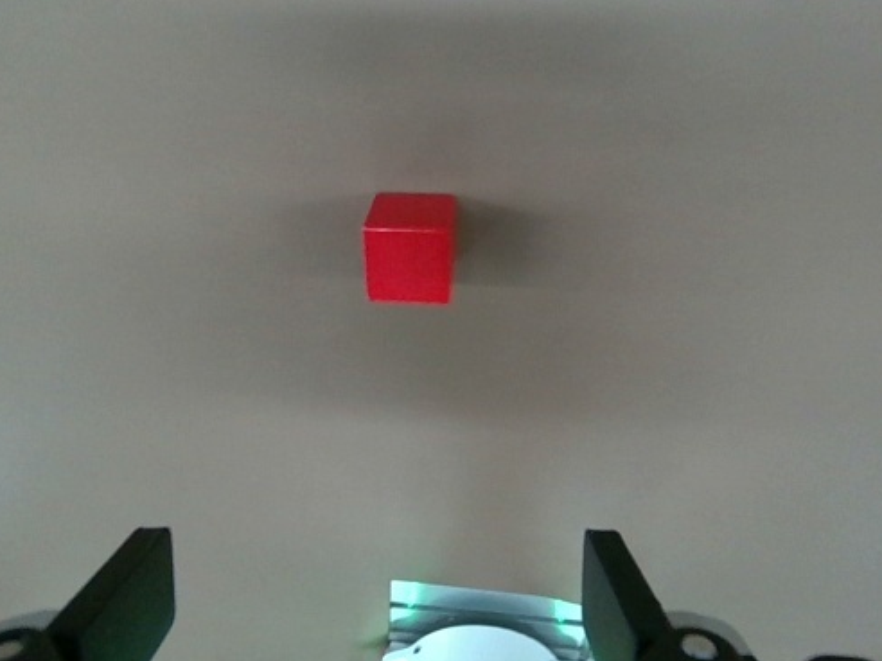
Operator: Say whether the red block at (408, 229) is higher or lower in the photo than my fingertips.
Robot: higher
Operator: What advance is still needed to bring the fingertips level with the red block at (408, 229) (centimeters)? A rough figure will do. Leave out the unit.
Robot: 22
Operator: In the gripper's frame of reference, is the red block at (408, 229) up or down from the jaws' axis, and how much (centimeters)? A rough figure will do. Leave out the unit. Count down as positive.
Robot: -7
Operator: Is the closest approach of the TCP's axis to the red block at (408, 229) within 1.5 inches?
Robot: no
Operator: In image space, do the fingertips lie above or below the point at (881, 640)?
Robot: above
